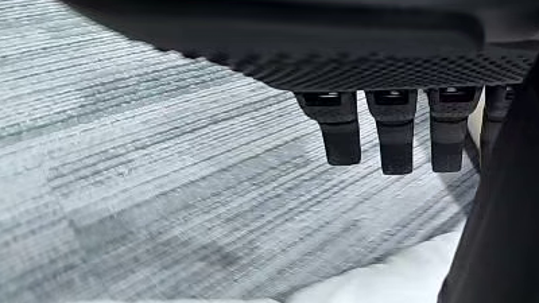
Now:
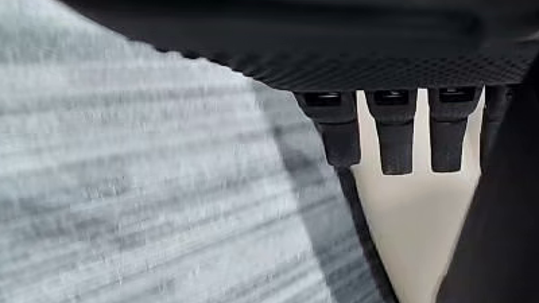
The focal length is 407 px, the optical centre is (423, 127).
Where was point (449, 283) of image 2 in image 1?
on the gripper
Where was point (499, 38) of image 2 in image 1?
on the gripper
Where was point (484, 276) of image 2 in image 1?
on the gripper
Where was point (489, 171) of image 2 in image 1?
on the gripper
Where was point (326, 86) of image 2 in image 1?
on the gripper
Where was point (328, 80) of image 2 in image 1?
on the gripper
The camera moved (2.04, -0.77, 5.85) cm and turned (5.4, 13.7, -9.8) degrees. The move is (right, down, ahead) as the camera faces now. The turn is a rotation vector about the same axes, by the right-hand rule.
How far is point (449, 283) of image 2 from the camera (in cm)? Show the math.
Same point in image 1: it moves with the camera, so can't triangulate
Estimated depth ≈ 8.1 cm
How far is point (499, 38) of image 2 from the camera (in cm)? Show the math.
Same point in image 1: it moves with the camera, so can't triangulate
Estimated depth ≈ 6.9 cm
